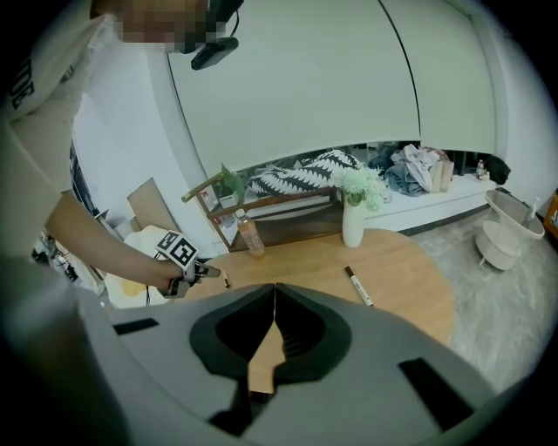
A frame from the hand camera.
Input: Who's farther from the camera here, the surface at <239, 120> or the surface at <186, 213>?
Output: The surface at <186, 213> is the farther one.
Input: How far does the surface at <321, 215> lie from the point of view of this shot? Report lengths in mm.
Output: Depth: 721 millimeters.
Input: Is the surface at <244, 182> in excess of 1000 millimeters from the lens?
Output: no
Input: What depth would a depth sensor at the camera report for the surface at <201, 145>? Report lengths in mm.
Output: The camera is 868 millimeters from the surface at <201, 145>.
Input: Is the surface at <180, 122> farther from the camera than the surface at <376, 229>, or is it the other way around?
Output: The surface at <180, 122>.
